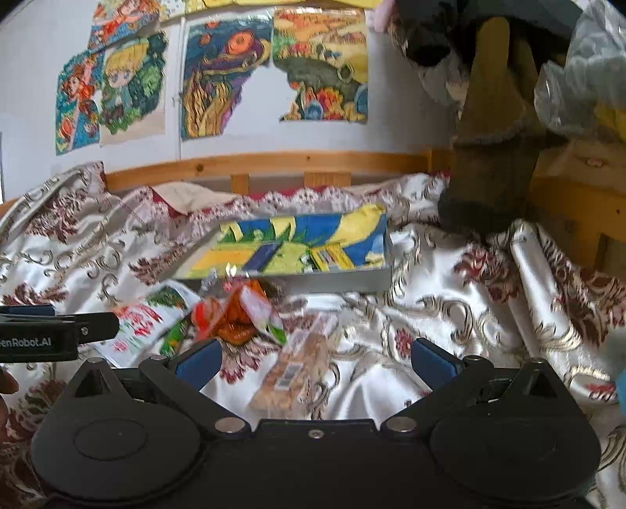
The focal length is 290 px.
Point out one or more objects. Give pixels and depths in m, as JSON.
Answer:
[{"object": "box", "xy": [344, 280], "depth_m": 0.361}, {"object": "cracker pack", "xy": [301, 368], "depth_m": 0.229}]

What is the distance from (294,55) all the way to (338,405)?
80.4 cm

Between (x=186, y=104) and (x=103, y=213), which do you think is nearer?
(x=103, y=213)

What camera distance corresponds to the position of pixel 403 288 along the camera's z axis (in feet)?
1.27

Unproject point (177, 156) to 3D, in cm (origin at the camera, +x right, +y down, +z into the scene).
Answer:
(-39.7, -32.5, 72.2)

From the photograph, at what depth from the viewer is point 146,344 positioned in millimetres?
275

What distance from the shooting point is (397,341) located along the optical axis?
0.29 meters

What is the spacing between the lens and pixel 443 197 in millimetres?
379

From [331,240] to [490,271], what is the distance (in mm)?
287

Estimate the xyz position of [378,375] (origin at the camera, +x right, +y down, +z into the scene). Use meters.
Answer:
(0.051, 0.086, 0.226)

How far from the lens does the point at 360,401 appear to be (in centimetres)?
20.8

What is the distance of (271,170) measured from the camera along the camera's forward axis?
693 millimetres

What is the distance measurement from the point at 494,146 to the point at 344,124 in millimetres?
492

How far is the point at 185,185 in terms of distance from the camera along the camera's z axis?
0.68m

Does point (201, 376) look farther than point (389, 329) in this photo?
No

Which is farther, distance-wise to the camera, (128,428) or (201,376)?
(201,376)

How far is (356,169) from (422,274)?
39.6 cm

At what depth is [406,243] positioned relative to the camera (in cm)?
42.2
